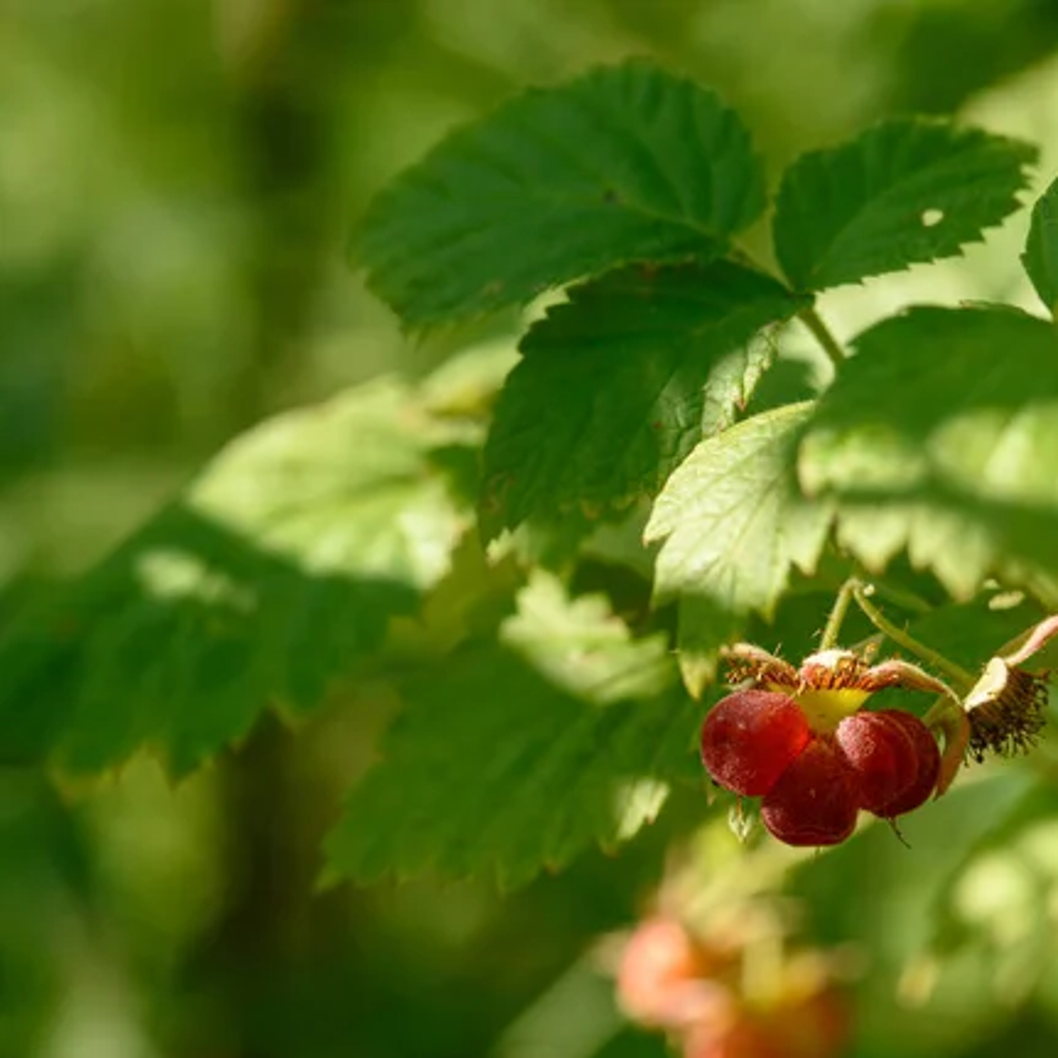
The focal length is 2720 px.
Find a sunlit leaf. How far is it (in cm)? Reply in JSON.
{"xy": [560, 195], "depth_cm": 25.7}
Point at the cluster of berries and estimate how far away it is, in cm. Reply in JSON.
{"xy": [823, 745], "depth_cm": 21.5}
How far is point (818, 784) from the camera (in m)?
0.21
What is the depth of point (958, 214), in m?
0.24
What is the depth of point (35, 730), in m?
0.28
